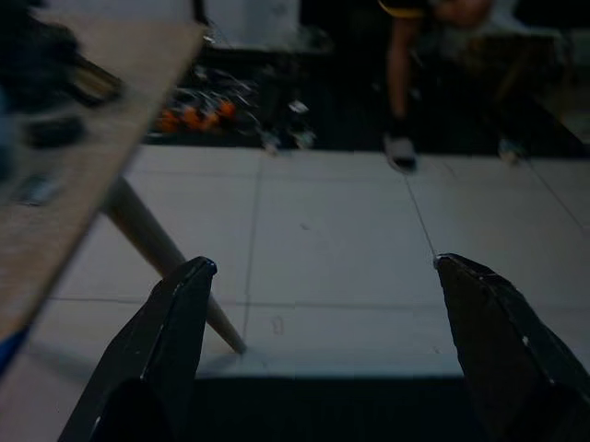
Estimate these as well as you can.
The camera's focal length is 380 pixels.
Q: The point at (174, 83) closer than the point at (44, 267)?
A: Nope.
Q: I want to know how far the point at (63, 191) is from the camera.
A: 9.2 inches.
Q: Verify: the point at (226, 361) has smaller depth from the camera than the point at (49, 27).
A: Nope.
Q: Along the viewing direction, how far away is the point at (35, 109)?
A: 11.1 inches.
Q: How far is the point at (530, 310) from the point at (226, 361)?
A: 36.6 inches.
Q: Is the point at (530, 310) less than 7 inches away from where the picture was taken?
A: Yep.
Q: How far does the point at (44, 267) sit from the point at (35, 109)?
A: 6.0 inches.
